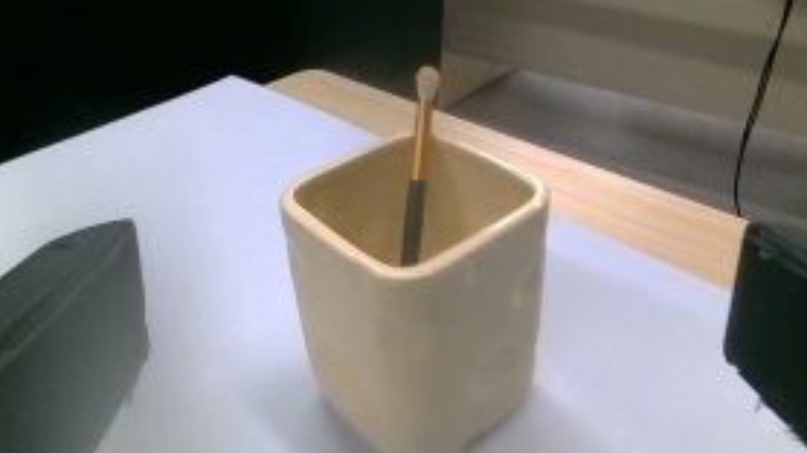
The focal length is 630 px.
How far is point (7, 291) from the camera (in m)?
0.07
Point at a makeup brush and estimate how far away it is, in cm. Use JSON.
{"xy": [425, 79], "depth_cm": 26.8}
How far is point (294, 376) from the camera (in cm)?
31.2
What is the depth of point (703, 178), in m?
1.60
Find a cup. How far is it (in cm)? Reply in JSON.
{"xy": [419, 332], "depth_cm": 21.2}
